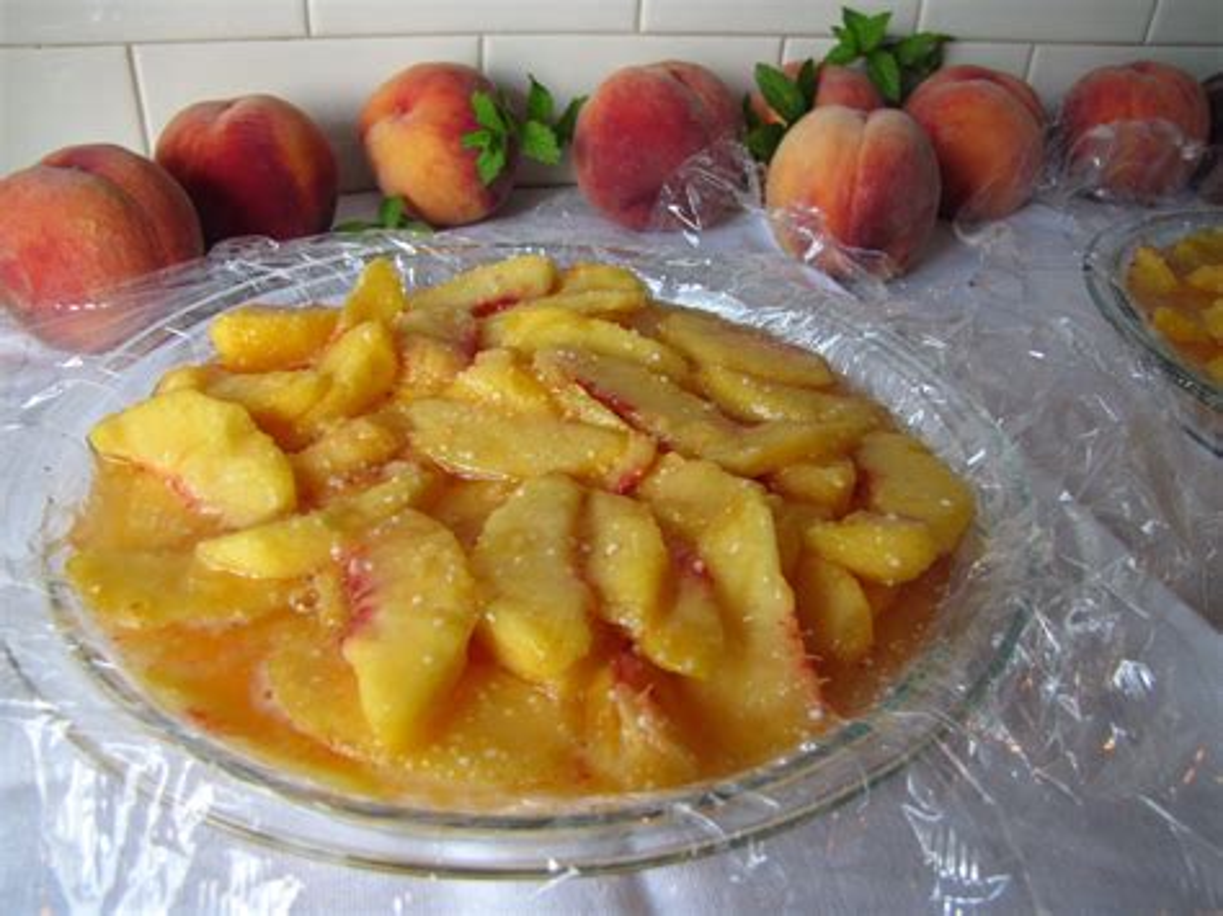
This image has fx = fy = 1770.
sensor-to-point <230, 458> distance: 17.2 in
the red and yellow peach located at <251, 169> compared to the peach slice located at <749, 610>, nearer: The peach slice
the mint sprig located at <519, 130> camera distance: 26.8 in
